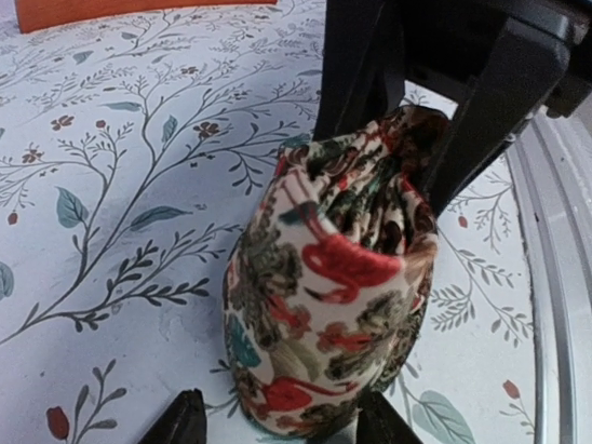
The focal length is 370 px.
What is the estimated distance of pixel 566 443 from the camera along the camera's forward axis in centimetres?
9.6

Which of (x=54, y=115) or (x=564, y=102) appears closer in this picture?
(x=564, y=102)

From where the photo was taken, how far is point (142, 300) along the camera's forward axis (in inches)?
4.77

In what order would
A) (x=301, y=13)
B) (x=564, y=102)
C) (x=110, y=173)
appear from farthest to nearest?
(x=301, y=13) → (x=110, y=173) → (x=564, y=102)

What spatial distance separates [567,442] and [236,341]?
0.130 m

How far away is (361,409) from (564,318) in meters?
0.118

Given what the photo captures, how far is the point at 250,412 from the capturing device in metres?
0.095

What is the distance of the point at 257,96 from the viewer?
9.25 inches

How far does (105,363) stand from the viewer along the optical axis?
4.03 inches

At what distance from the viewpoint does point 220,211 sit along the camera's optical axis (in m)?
0.157

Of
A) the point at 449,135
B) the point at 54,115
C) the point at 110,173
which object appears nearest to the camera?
the point at 449,135

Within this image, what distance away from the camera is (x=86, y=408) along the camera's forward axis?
0.091m

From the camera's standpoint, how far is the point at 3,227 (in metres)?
0.132

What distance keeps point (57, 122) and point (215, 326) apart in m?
0.173

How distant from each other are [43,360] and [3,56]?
0.355 meters

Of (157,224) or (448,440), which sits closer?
(448,440)

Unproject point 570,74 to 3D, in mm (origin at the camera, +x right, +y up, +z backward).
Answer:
(99, 52, -99)

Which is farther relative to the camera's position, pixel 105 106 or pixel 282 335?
pixel 105 106

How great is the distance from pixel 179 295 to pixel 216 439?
0.053 m

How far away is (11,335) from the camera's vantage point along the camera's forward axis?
100mm

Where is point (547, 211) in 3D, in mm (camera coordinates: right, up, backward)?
(155, 7, -192)

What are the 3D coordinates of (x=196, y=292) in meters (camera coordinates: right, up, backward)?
(-0.036, -0.025, -0.128)

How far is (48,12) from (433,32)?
1.457 feet
